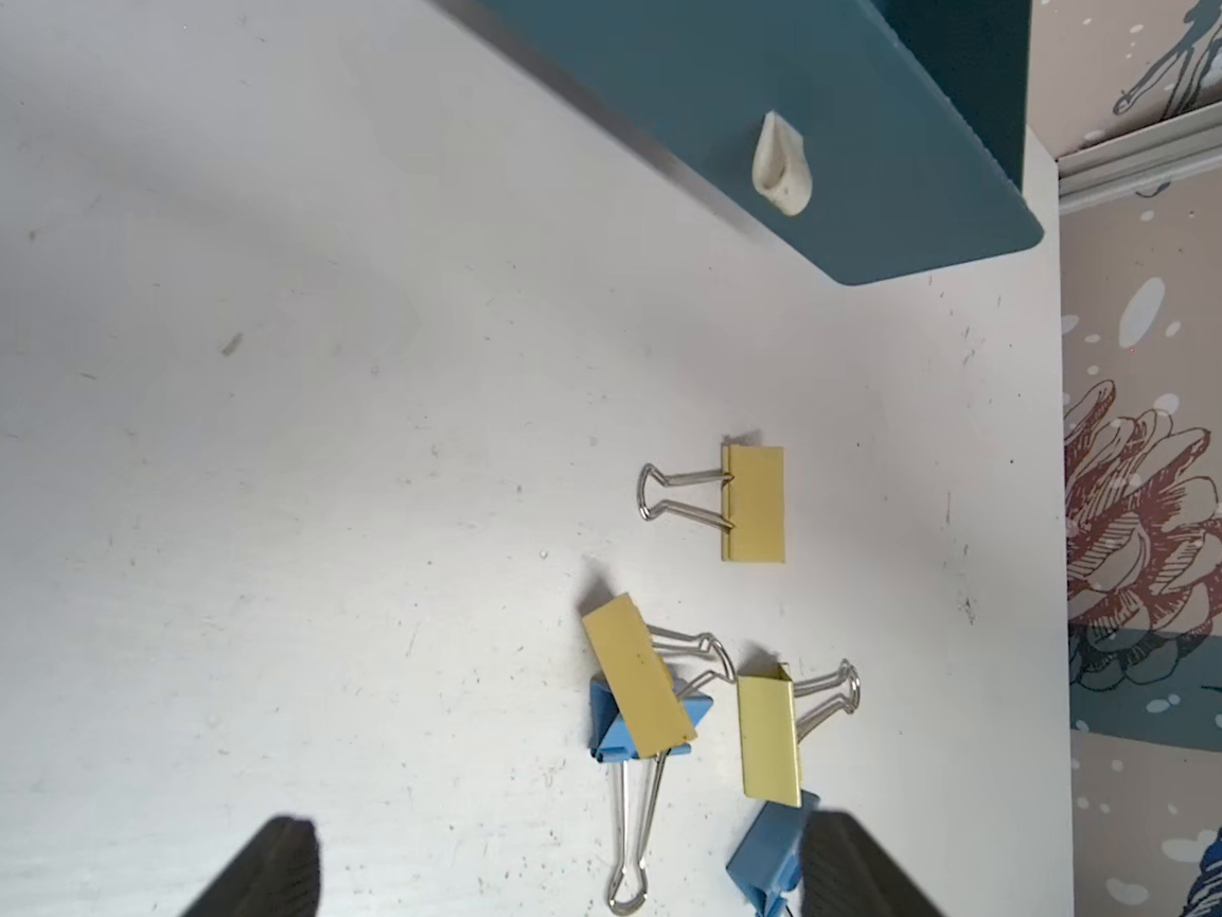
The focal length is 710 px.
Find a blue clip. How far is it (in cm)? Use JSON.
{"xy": [761, 867], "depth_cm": 30.5}
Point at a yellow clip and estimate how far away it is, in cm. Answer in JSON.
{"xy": [620, 638], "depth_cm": 26.2}
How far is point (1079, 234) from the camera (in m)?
0.739
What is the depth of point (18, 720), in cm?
16.8
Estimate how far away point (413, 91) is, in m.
0.252
